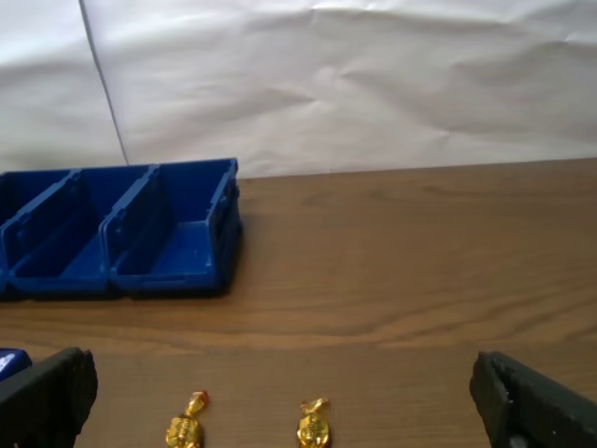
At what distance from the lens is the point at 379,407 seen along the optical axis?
0.902ft

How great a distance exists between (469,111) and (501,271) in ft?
0.846

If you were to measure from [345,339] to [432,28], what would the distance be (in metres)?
0.396

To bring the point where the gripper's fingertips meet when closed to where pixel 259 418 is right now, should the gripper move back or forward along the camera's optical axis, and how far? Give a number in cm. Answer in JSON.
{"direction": "forward", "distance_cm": 17.4}

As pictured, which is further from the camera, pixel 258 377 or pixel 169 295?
pixel 169 295

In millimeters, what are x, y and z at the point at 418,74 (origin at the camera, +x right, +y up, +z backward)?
(155, 194, -530)

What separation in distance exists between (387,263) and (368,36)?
0.289 meters

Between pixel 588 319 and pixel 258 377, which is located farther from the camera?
pixel 588 319

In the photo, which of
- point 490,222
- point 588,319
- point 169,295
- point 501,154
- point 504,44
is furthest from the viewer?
point 501,154

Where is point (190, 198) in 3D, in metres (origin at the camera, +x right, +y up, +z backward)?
(-0.130, 0.031, -0.488)

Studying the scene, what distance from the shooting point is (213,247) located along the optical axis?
36.3cm

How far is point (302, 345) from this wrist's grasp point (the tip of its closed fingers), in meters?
0.238

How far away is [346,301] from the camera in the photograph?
1.209 ft

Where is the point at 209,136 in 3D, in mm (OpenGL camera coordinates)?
(-127, 125, -580)

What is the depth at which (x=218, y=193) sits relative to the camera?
39.1 centimetres

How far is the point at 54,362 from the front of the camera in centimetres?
8.3

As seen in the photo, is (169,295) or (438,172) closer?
(169,295)

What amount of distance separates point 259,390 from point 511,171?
1.558 ft

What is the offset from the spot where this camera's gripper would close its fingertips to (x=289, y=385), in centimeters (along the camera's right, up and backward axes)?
(-0.5, -8.6, -19.6)

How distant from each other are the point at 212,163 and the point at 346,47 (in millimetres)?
226

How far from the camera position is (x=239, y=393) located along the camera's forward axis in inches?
11.46

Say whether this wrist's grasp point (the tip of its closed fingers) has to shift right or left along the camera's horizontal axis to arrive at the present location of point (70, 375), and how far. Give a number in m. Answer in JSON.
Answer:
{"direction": "left", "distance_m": 0.045}

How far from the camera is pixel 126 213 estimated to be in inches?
15.00

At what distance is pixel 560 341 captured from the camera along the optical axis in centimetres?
31.4

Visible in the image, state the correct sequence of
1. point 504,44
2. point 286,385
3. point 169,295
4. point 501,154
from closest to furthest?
point 286,385 < point 169,295 < point 504,44 < point 501,154

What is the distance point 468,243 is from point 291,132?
278 millimetres

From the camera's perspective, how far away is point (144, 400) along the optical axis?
0.290 meters
